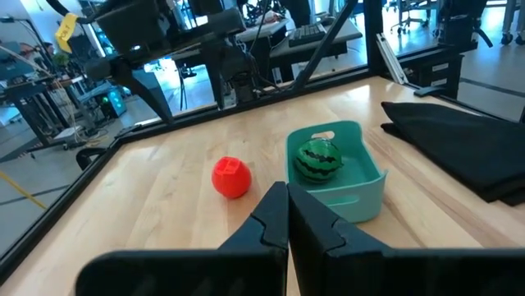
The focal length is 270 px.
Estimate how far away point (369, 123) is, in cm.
48.6
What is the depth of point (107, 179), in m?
0.55
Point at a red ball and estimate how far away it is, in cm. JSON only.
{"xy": [230, 175], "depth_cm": 36.1}
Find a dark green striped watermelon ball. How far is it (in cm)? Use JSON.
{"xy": [317, 161], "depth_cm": 33.9}
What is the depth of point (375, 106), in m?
0.55
